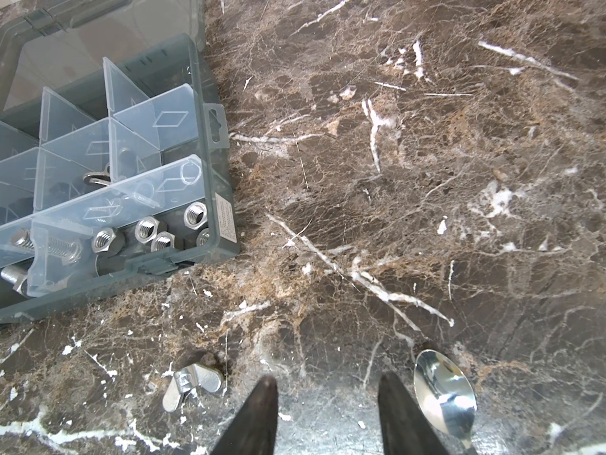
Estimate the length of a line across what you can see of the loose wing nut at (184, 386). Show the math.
Actual size ≈ 5.0 cm
Edges: (163, 396), (219, 372)
Size in the image = √((219 − 163)² + (396 − 372)²) = 61 px
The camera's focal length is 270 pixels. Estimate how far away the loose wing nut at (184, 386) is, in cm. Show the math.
Depth = focal length × actual size / size in the image = 270 × 5.0 / 61 = 22.1 cm
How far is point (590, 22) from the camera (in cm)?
22.6
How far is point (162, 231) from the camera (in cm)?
24.7
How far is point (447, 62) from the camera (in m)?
0.243
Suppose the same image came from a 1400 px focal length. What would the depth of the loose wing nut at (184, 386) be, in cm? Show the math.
Depth = focal length × actual size / size in the image = 1400 × 5.0 / 61 = 114.8 cm
